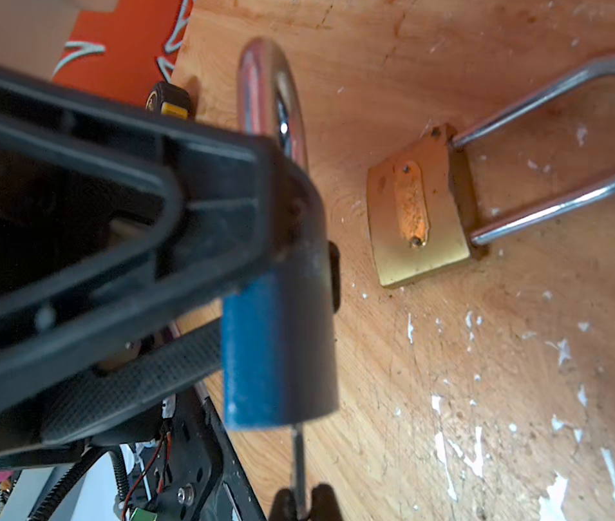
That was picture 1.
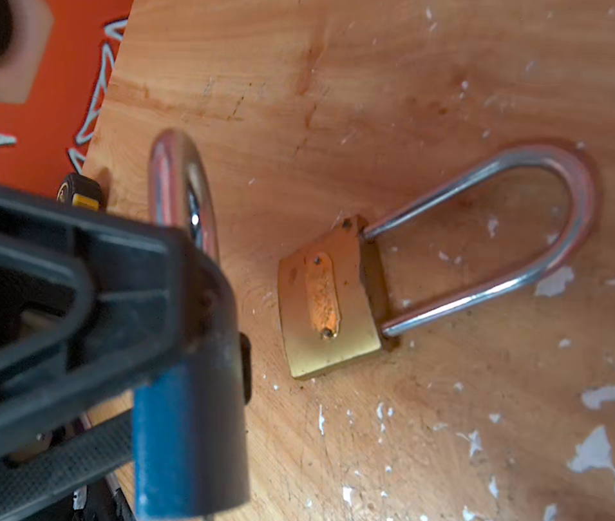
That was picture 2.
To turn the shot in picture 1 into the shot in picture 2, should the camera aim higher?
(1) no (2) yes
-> 2
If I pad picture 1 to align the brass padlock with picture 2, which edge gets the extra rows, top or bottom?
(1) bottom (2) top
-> 2
